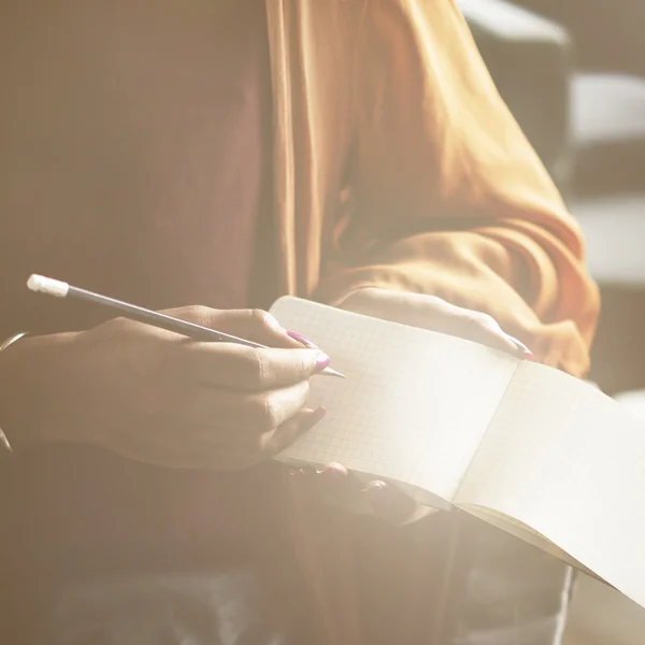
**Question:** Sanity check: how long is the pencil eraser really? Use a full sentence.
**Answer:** In the real world, the longest dimension of the pencil eraser is about 2.1 cm.

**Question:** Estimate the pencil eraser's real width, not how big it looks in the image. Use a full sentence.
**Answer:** The span of the pencil eraser from edge to edge is 0.8 cm.

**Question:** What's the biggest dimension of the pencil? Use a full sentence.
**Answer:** The physical length of the pencil comes to roughly 16.5 cm.

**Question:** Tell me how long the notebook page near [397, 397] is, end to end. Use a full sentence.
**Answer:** Based on the photo, the length of the notebook page near [397, 397] is estimated at 12.8 cm.

